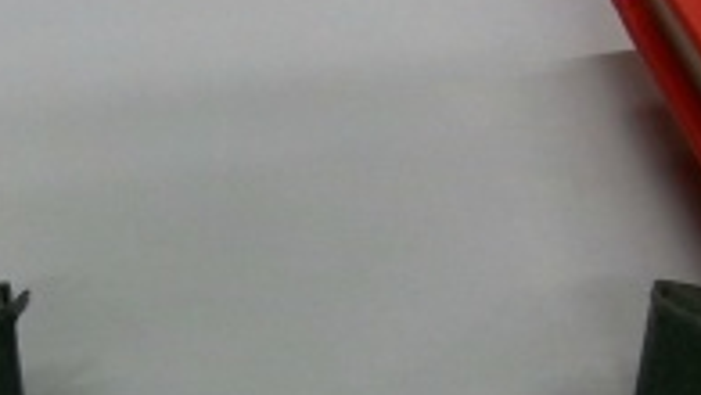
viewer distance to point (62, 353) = 104 mm
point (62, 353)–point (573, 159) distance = 84 mm
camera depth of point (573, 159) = 130 mm
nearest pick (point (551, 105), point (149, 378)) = point (149, 378)
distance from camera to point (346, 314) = 111 mm
